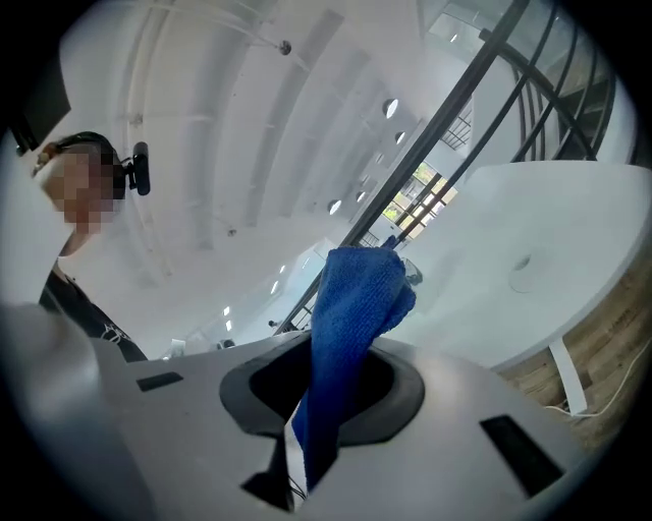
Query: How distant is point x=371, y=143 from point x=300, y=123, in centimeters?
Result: 358.7 cm
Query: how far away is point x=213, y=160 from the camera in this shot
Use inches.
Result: 84.3 in
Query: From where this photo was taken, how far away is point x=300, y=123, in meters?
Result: 3.036 m
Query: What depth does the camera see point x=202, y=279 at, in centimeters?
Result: 306.3 cm
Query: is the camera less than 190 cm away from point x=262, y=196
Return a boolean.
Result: False
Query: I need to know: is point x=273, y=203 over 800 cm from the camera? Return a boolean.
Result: False
